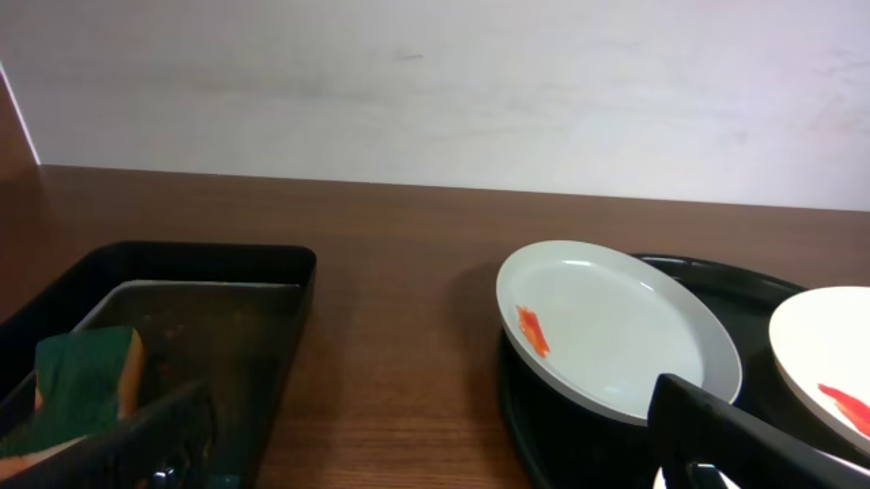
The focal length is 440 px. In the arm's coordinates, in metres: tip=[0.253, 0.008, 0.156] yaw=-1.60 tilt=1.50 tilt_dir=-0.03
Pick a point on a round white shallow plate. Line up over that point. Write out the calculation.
Round white shallow plate: at (630, 330)
Spot straight below the gripper: below the image
Error right in the image ≈ 0.167 m
Error up in the image ≈ 0.212 m
Image right, in the arm's axes = (cos(yaw), sin(yaw)) = (cos(-1.60), sin(-1.60)) = (-0.029, -1.000)
Image up, in the arm's axes = (-sin(yaw), cos(yaw)) = (1.000, -0.029)
Move = error right * image right + error up * image up = 0.167 * (-0.029, -1.000) + 0.212 * (1.000, -0.029) = (0.207, -0.173) m
Target = tip + move = (0.253, 0.008) + (0.207, -0.173) = (0.460, -0.165) m
Distance to move = sqrt(0.207^2 + (-0.173)^2) = 0.270 m
Already lined up (within 0.02 m)? 0.270 >= 0.02, so no
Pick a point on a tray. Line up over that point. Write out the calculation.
Tray: at (581, 450)
Spot straight below the gripper: below the image
Error right in the image ≈ 0.101 m
Error up in the image ≈ 0.109 m
Image right, in the arm's axes = (cos(yaw), sin(yaw)) = (cos(-1.60), sin(-1.60)) = (-0.029, -1.000)
Image up, in the arm's axes = (-sin(yaw), cos(yaw)) = (1.000, -0.029)
Move = error right * image right + error up * image up = 0.101 * (-0.029, -1.000) + 0.109 * (1.000, -0.029) = (0.106, -0.104) m
Target = tip + move = (0.253, 0.008) + (0.106, -0.104) = (0.359, -0.096) m
Distance to move = sqrt(0.106^2 + (-0.104)^2) = 0.148 m
Already lined up (within 0.02 m)? 0.148 >= 0.02, so no
